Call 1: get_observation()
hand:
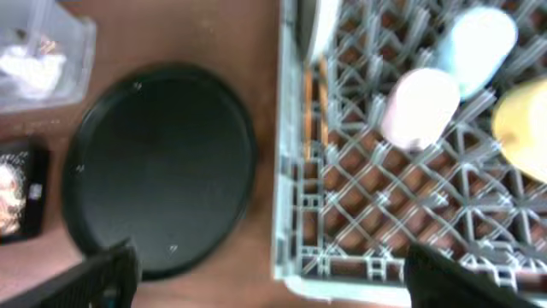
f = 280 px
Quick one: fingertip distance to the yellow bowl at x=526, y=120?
From the end effector fingertips to the yellow bowl at x=526, y=120 it is 31.4 cm.

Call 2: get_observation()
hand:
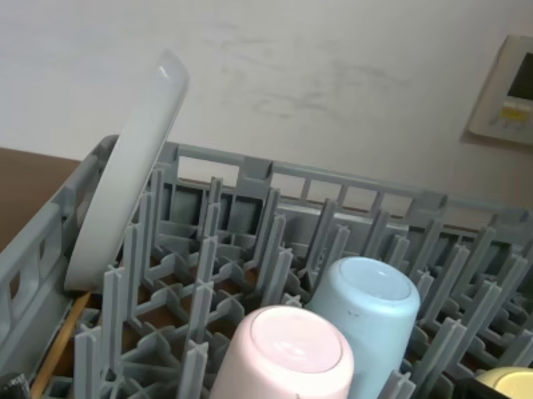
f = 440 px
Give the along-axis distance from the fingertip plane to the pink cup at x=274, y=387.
Along where the gripper points, the separation between its tips and the pink cup at x=274, y=387 is 7.0 cm.

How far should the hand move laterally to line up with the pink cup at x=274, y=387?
Lining my fingers up with the pink cup at x=274, y=387 takes a sideways move of 1.5 cm to the right.

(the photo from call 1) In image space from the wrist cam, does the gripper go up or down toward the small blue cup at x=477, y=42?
Aiming the end effector at the small blue cup at x=477, y=42 requires, in the camera image, a move up.

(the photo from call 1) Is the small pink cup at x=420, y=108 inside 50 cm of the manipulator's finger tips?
Yes

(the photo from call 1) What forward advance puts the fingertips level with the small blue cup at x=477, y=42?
For the fingertips to be even with the small blue cup at x=477, y=42, the arm must advance 22.8 cm.

